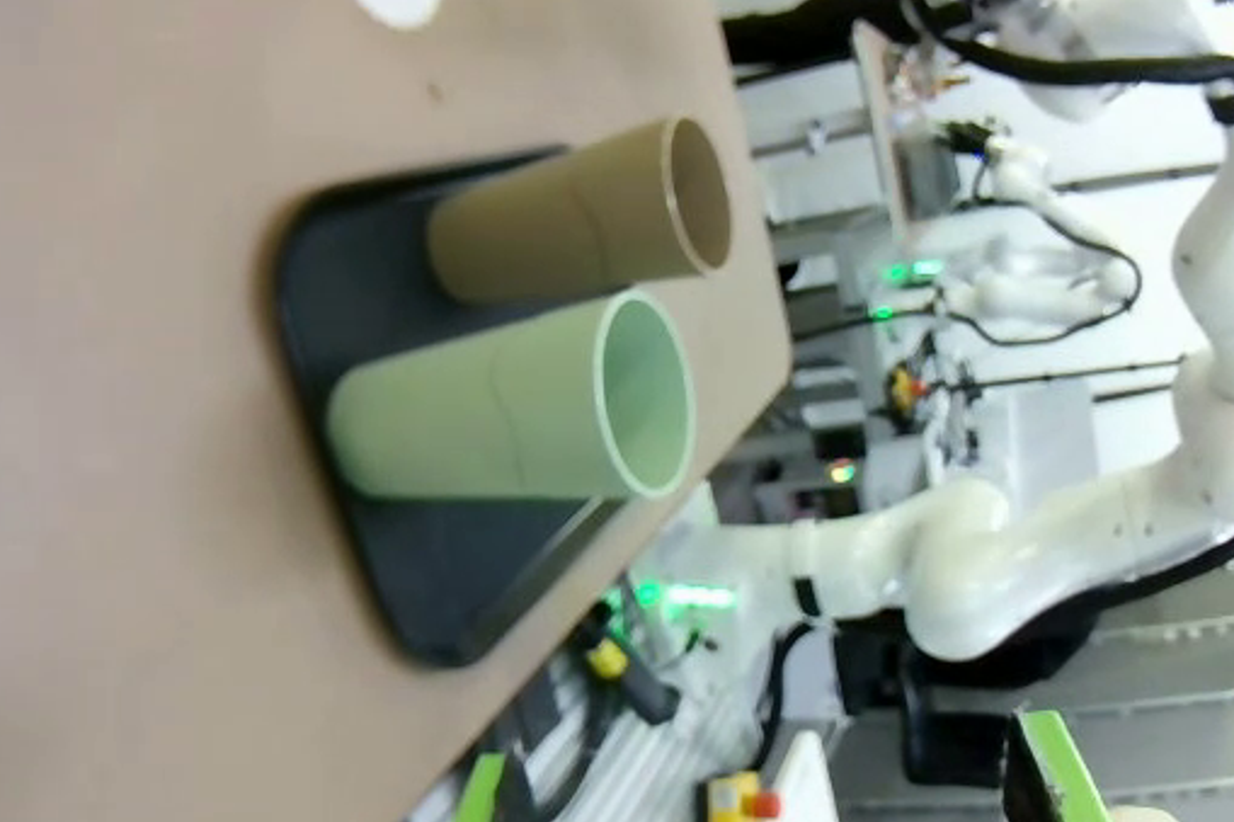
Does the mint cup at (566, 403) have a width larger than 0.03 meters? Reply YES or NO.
YES
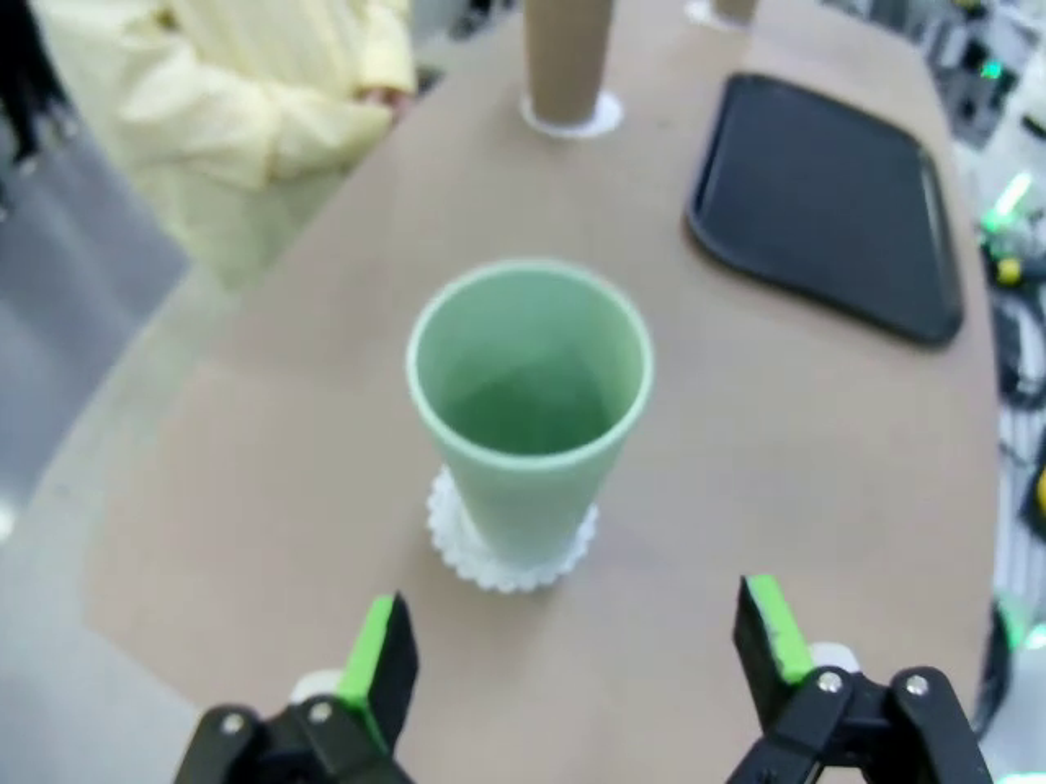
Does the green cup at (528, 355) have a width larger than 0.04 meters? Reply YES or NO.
YES
